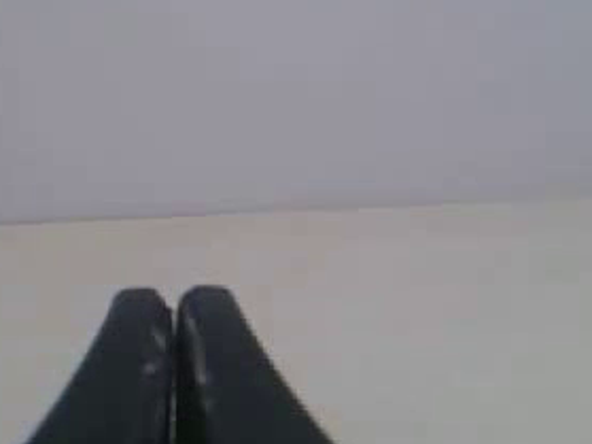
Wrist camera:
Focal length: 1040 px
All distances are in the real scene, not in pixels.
The Euclidean distance from the spot at 376,381 to the spot at 136,213 measures 0.29 m.
Of the spot at 476,9 and the spot at 376,381, the one with the larger depth is the spot at 476,9.
Between the spot at 425,264 and the spot at 136,213, the object deeper in the scene is the spot at 136,213.
The spot at 412,238 sits 0.68 m from the camera.
The straight-line distance between the spot at 425,264 and the spot at 77,107 is 0.27 m.
The spot at 147,113 sits 0.73 m from the camera.
The camera sees the spot at 77,107 at a depth of 0.74 m.
The spot at 476,9 lies at a distance from the spot at 412,238 of about 0.15 m.
